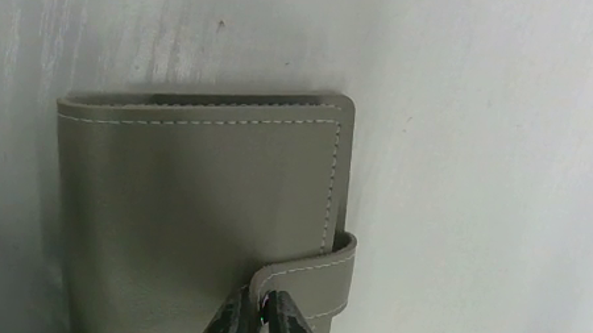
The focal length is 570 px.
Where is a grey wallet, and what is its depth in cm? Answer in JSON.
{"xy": [206, 175], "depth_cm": 14.3}
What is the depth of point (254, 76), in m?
0.152
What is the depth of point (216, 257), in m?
0.152
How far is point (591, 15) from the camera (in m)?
0.184
